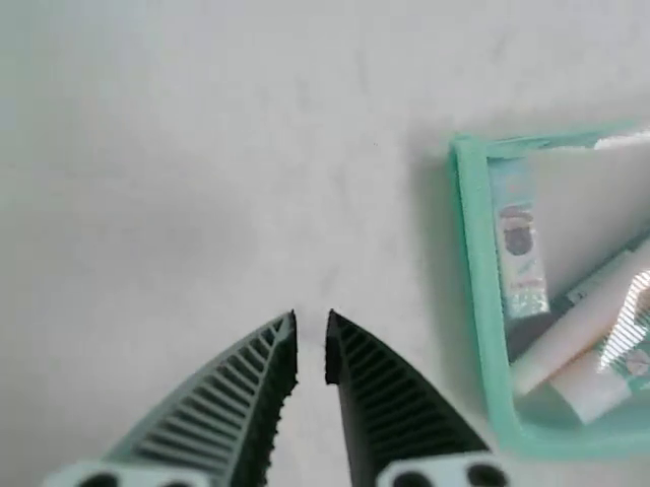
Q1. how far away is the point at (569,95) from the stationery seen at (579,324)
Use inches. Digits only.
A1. 4

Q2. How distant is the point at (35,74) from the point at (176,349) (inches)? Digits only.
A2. 6

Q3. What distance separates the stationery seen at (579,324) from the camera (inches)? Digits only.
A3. 7

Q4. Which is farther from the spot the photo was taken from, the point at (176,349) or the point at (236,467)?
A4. point at (176,349)

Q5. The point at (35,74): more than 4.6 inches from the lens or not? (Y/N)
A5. Y

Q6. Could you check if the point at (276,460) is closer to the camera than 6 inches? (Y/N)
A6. N

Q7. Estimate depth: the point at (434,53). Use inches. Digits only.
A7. 8

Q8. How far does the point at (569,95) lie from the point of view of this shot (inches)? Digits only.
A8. 8

